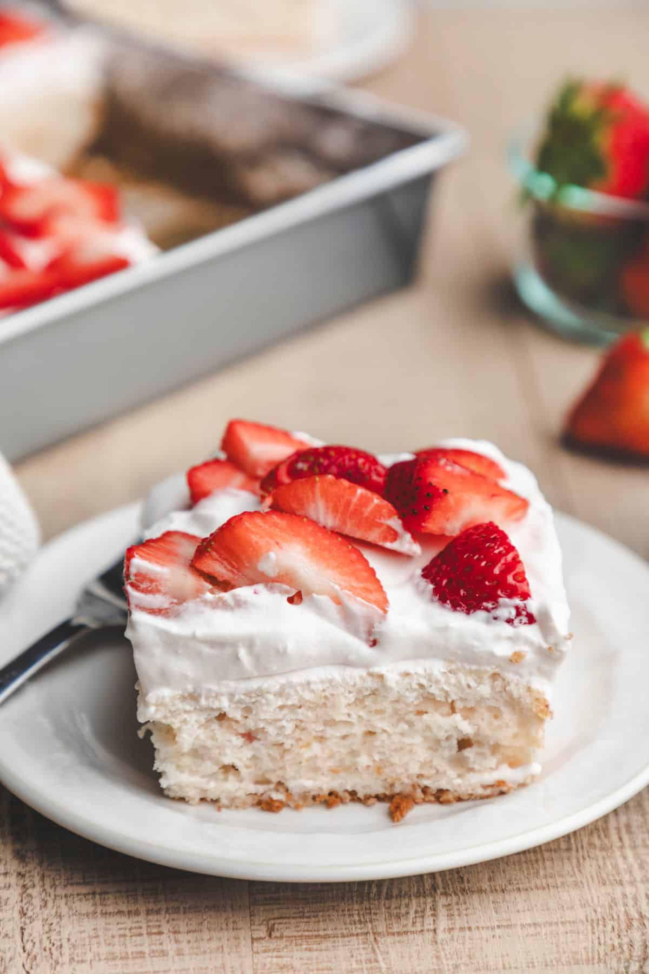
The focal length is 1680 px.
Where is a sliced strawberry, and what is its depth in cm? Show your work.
Position in the image: (287, 557)
Edges: (202, 541), (378, 580)
Size in the image = √((378 − 202)² + (580 − 541)²) = 180 px
True size ≈ 3.1 cm
Depth = focal length × true size ÷ size in the image = 1680 × 3.1 ÷ 180 = 28.9 cm
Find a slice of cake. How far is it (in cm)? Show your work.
Position in the image: (348, 623)
Edges: (130, 630), (565, 618)
Size in the image = √((565 − 130)² + (630 − 618)²) = 435 px
True size ≈ 7.5 cm
Depth = focal length × true size ÷ size in the image = 1680 × 7.5 ÷ 435 = 29.0 cm
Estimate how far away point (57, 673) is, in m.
0.314
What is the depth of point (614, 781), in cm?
28.6
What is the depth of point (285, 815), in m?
0.293
